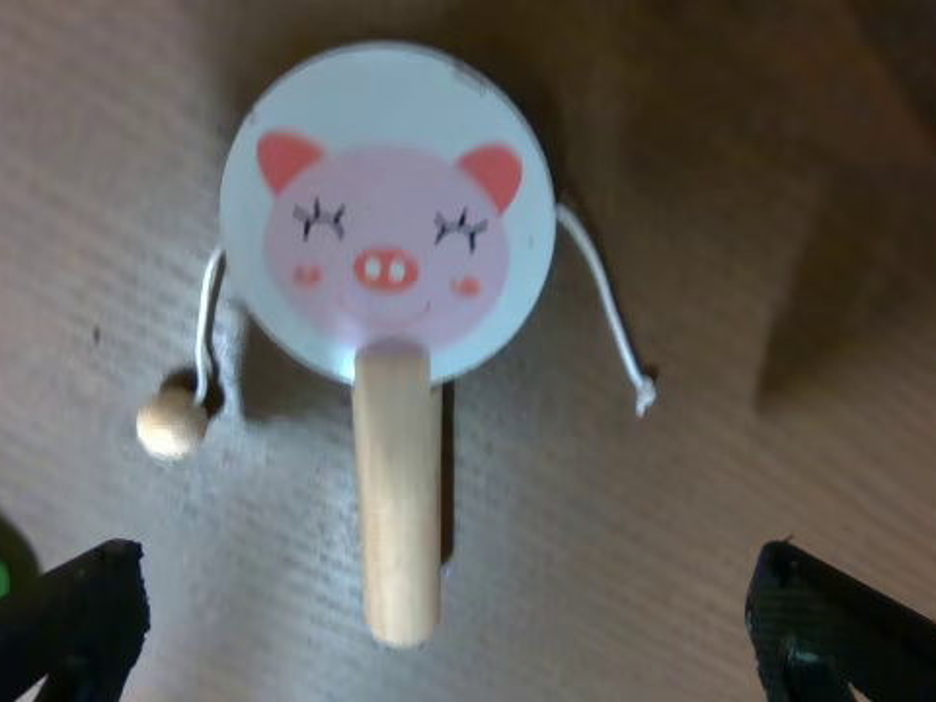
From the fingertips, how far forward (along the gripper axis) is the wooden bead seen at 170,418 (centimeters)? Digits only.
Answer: 2.4
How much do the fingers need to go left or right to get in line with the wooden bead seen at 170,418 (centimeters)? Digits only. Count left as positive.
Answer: 4.6
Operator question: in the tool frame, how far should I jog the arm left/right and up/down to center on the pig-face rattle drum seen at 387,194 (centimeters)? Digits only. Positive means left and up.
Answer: [0.6, 5.3]
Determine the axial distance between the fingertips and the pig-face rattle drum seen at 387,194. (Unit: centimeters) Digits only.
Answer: 2.0
